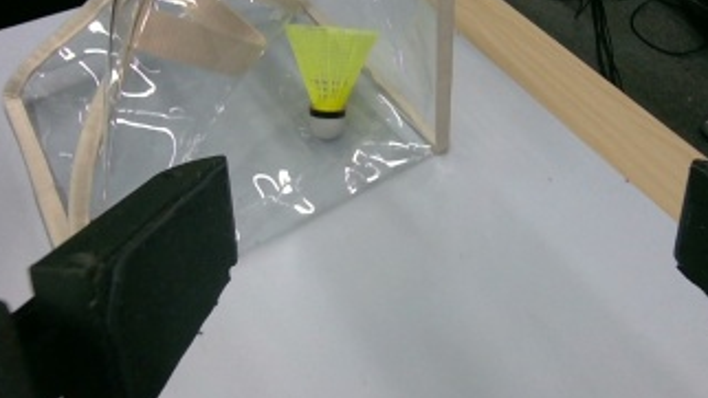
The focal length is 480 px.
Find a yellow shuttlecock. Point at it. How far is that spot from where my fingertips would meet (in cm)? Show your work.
Where the fingertips would meet: at (452, 174), depth ≈ 11.2 cm
Yellow shuttlecock: at (328, 82), depth ≈ 32.9 cm
Forward = object depth − fingertip depth = 32.9 − 11.2 = 21.7 cm
Right of the fingertips ≈ -6.8 cm
Down from the fingertips ≈ -5.0 cm
Total distance = √(forward² + right² + down²) = √(21.7² + (-6.8)² + (-5.0)²) = 23.3 cm
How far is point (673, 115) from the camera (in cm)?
130.0
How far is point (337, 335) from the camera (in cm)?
27.2
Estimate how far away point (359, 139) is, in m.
0.358
